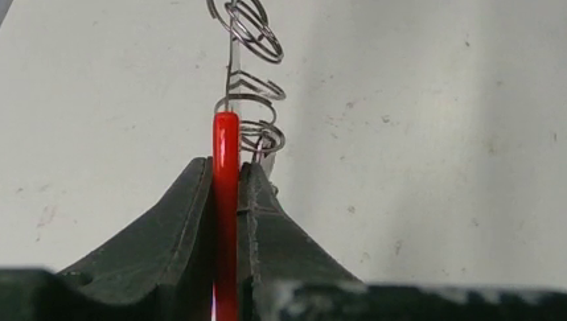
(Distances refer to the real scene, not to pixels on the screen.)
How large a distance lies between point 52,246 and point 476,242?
371mm

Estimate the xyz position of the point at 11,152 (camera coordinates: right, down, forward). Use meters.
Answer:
(-0.298, -0.009, 0.609)

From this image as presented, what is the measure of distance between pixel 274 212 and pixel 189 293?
0.092 ft

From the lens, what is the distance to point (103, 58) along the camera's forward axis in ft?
2.021

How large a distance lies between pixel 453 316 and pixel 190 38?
1.872 feet

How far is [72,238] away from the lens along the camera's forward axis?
0.526m

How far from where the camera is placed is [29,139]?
60.8 centimetres

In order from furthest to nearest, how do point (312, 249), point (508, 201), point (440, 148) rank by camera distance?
point (440, 148)
point (508, 201)
point (312, 249)

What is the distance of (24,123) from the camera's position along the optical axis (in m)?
0.622

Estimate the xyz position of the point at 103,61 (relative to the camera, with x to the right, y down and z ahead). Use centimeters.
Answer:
(-19.9, -11.0, 61.5)

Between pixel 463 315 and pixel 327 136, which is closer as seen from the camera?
pixel 463 315

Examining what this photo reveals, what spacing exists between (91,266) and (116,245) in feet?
0.033

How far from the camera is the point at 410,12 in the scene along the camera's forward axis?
1.611ft

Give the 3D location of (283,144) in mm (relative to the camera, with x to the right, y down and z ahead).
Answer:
(-1, -14, 473)

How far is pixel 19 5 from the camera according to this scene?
729 mm

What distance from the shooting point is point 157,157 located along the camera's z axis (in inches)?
20.78

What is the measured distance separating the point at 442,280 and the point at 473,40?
0.633ft

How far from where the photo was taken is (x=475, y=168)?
1.366 feet

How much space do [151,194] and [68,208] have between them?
9.4 cm

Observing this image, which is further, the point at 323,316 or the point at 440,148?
the point at 440,148

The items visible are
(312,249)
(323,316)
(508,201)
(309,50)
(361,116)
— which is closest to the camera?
(323,316)

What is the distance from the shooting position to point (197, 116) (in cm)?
53.1

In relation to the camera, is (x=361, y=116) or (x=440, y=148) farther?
(x=361, y=116)
